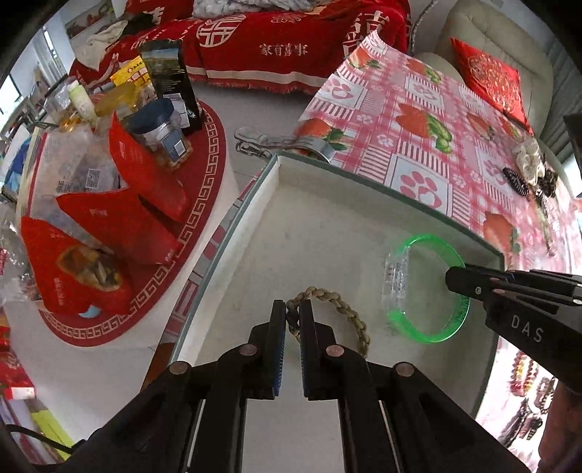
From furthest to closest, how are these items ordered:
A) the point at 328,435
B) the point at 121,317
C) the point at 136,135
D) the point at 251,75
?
the point at 251,75 > the point at 121,317 > the point at 136,135 > the point at 328,435

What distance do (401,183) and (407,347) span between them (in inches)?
5.61

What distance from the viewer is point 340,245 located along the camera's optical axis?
0.158 metres

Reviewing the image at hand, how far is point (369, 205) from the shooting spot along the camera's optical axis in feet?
0.519

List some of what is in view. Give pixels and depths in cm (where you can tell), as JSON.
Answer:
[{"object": "tan braided bracelet", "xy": [346, 313]}, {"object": "white tray", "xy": [269, 182], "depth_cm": 15.3}]

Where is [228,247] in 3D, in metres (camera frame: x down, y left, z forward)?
(-0.001, 0.038, 0.128)

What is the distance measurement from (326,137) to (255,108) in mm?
946

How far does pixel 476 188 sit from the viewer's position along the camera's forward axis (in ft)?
0.638

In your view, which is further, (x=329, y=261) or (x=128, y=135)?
(x=128, y=135)

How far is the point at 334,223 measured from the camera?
164 mm

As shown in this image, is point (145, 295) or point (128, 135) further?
point (145, 295)

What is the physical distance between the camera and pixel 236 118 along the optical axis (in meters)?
0.903

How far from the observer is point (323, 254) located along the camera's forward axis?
156 millimetres

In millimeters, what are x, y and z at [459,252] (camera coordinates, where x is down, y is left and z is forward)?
(3, -141, 153)

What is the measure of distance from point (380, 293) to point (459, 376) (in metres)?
0.109

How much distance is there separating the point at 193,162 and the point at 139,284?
0.275 m

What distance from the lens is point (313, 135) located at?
20.7cm

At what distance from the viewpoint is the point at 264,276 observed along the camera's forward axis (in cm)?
15.0
